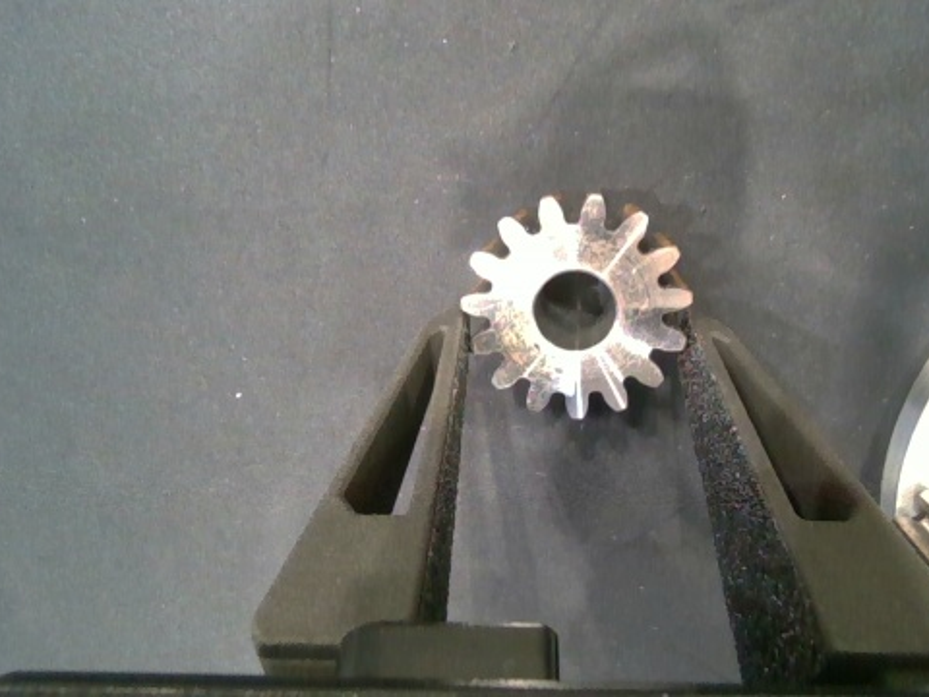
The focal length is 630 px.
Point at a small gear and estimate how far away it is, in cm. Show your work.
Location: (591, 273)
Edges: (544, 200), (608, 403)
Apparent span = √((608 − 544)² + (403 − 200)²) = 213 px
Physical span ≈ 4.2 cm
Distance from the camera = focal length × physical span / apparent span = 630 × 4.2 / 213 = 12.4 cm
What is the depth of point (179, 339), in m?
0.153
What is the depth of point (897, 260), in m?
0.132
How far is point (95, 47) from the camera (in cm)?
13.6
